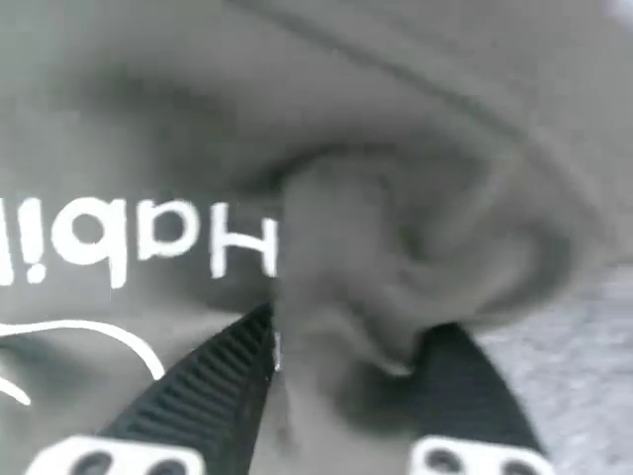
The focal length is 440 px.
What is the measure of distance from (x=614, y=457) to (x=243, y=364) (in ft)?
0.38

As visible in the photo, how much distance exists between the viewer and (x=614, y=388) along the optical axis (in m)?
0.12

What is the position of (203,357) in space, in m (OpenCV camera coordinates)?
(-0.028, 0.027, 0.100)

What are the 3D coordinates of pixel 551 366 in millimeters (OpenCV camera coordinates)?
(59, 34, 118)

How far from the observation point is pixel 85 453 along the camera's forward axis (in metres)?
0.07

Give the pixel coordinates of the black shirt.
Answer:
(396, 148)

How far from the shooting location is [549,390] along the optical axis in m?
0.12

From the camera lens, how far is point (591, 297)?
108 millimetres

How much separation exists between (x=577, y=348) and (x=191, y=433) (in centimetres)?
9.6

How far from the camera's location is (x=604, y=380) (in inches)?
4.70

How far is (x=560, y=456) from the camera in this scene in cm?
13.2

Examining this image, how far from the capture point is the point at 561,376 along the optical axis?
119 mm

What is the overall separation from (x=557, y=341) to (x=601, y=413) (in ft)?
0.10

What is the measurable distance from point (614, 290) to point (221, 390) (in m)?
0.09

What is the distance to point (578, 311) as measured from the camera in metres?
0.11
